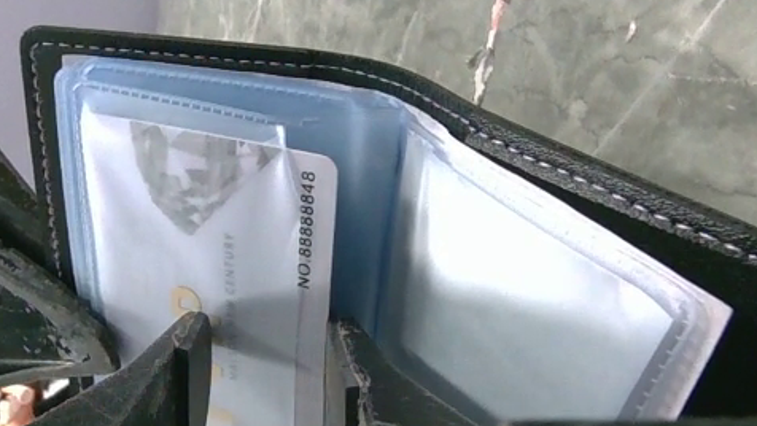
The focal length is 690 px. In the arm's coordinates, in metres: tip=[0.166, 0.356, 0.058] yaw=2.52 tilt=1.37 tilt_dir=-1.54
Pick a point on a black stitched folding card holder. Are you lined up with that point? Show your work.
Black stitched folding card holder: at (533, 274)
Going straight down, the gripper lands at: (269, 329)
Error right in the image ≈ 0.051 m
Error up in the image ≈ 0.013 m
Image right, in the arm's axes = (cos(yaw), sin(yaw)) = (cos(2.52), sin(2.52)) = (-0.813, 0.582)
Image up, in the arm's axes = (-sin(yaw), cos(yaw)) = (-0.582, -0.813)
Move = error right × image right + error up × image up = 0.051 × (-0.813, 0.582) + 0.013 × (-0.582, -0.813) = (-0.049, 0.019) m
New position = tip + move = (0.166, 0.356) + (-0.049, 0.019) = (0.117, 0.375) m
Length of the move = √((-0.049)² + 0.019²) = 0.053 m
Lined up (within 0.02 m)? 0.053 ≥ 0.02, so no
